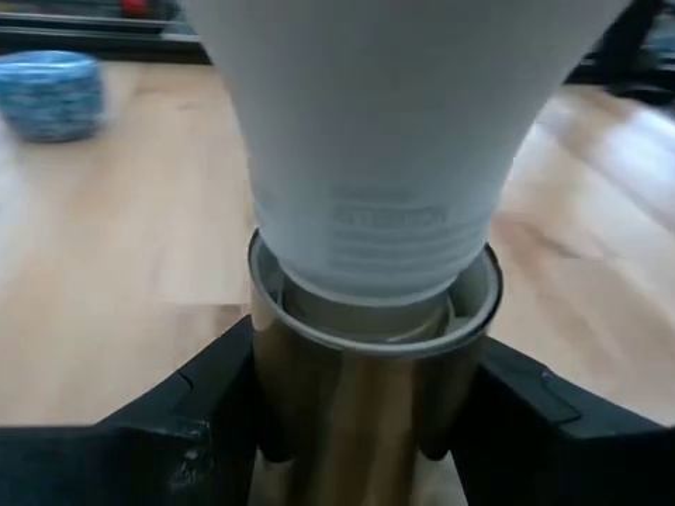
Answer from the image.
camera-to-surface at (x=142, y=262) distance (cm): 18.0
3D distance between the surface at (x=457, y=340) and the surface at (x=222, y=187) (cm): 19.1
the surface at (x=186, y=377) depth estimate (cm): 6.9
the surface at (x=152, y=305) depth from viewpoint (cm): 16.1
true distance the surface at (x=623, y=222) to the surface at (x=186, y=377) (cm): 24.4
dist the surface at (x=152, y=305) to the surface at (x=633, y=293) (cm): 19.1
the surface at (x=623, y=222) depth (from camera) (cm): 24.0
